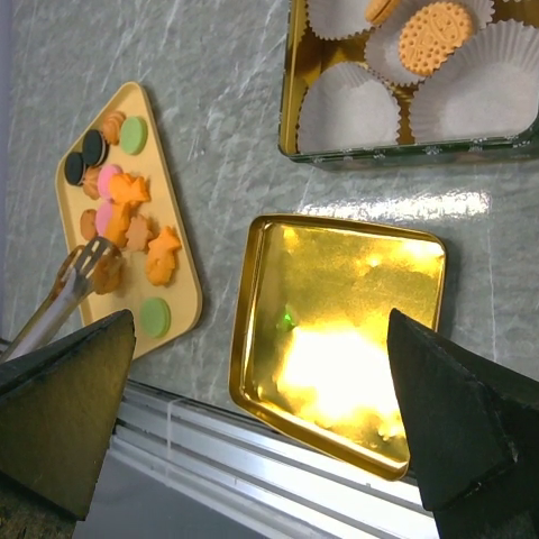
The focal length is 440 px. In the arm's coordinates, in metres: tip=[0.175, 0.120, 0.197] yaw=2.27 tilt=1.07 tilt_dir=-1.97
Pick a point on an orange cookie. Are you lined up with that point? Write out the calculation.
Orange cookie: pixel (440, 27)
Where the gripper would land if it went straight down: (450, 299)
Gap right in the image ≈ 0.002 m
Gap up in the image ≈ 0.178 m
Image right, in the arm's axes = (cos(yaw), sin(yaw)) = (cos(2.27), sin(2.27)) = (-0.644, 0.765)
Image up, in the arm's axes = (-sin(yaw), cos(yaw)) = (-0.765, -0.644)
Move = gap right * image right + gap up * image up = 0.002 * (-0.644, 0.765) + 0.178 * (-0.765, -0.644) = (-0.137, -0.113) m
New position = tip + move = (0.175, 0.120) + (-0.137, -0.113) = (0.038, 0.007) m
Length of the move = sqrt((-0.137)^2 + (-0.113)^2) = 0.178 m
Lined up (within 0.02 m)? 0.178 >= 0.02, so no
